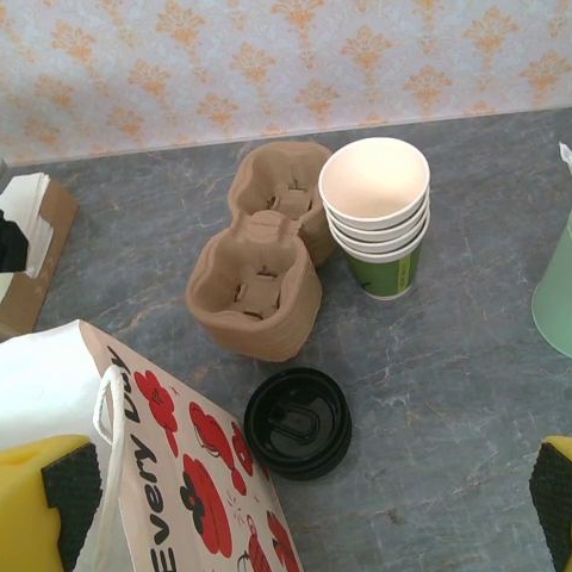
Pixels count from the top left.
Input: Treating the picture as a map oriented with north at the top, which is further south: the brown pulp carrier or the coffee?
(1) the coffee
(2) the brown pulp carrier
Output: 1
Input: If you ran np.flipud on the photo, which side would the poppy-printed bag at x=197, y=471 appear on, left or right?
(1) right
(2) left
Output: 2
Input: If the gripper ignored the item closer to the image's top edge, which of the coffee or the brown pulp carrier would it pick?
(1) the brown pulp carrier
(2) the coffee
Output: 2
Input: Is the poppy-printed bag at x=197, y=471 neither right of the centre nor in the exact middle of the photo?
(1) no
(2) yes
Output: 2
